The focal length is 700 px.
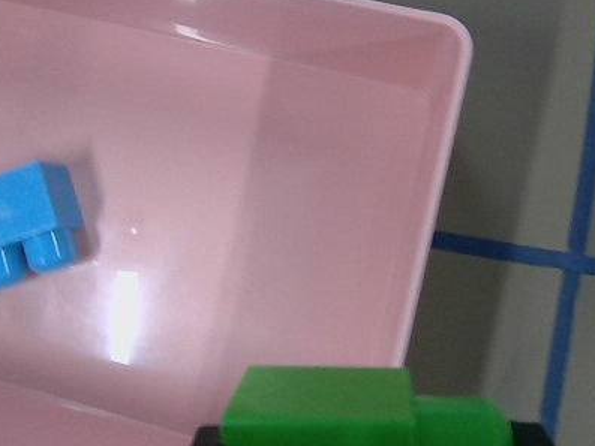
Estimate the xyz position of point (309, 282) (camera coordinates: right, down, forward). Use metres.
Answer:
(0.007, 0.033, 0.390)

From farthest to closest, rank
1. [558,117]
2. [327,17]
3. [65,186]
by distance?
[65,186], [558,117], [327,17]

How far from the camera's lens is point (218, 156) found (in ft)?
1.311

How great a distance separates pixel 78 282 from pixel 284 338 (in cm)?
12.5

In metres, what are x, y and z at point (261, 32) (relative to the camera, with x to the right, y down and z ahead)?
(-0.019, -0.099, 0.359)

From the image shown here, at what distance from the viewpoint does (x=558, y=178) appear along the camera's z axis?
0.374 m

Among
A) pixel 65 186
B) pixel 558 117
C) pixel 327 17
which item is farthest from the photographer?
pixel 65 186

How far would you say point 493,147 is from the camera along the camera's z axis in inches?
14.92

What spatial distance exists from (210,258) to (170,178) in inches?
2.03

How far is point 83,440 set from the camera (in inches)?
14.63

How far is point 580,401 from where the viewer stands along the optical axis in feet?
1.213

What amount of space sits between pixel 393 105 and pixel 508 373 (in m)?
0.159

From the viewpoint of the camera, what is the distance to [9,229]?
0.382 m

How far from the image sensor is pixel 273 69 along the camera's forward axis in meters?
0.396

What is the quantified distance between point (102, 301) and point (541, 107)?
271 millimetres

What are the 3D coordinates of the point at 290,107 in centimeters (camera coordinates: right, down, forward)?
(-0.4, -6.6, 39.4)

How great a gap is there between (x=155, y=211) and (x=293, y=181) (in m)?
0.082

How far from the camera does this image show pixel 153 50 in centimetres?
40.7

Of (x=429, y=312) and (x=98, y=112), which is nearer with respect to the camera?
(x=429, y=312)

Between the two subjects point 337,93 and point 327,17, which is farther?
point 337,93

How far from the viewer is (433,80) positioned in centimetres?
35.7

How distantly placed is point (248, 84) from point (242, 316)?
0.434ft
